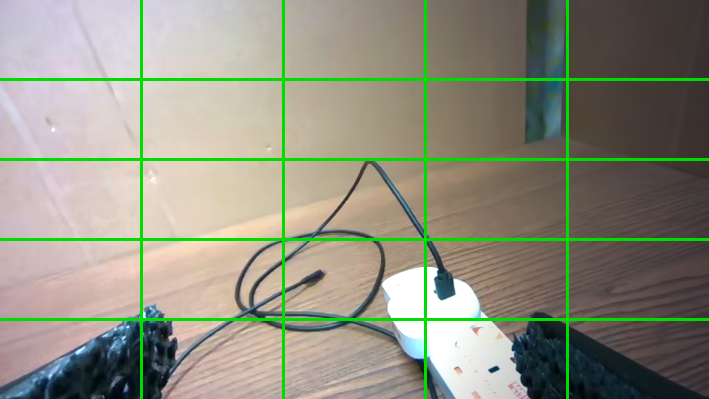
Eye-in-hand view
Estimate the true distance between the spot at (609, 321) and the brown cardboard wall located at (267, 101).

About 50.6 cm, straight-line.

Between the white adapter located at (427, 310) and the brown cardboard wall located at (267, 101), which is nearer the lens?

The white adapter is closer.

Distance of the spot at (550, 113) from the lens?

Around 67.5 cm.

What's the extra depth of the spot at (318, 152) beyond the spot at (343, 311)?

Looks like 23.6 cm.

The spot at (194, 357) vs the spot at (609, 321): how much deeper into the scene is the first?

The spot at (194, 357) sits 6.0 cm further back.

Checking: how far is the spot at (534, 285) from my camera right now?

34.8 cm.

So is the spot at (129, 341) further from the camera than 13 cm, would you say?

No

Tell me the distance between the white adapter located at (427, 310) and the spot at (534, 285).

roughly 14.1 cm

